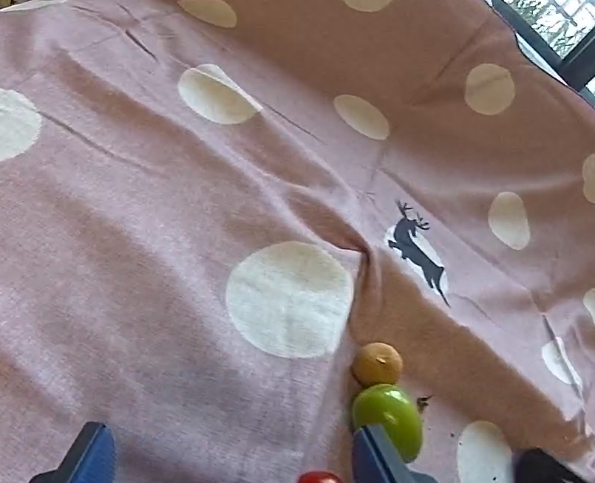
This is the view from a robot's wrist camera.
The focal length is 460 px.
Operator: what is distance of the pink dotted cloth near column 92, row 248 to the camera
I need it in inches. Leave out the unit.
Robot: 8
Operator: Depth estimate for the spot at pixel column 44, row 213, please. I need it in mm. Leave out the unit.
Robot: 193
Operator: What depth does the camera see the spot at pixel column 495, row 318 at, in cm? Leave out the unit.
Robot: 37
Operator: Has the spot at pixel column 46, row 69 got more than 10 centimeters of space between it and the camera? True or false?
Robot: True
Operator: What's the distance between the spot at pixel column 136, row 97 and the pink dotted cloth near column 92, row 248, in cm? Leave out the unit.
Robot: 13
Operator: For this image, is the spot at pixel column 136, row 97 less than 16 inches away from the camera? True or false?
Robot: True
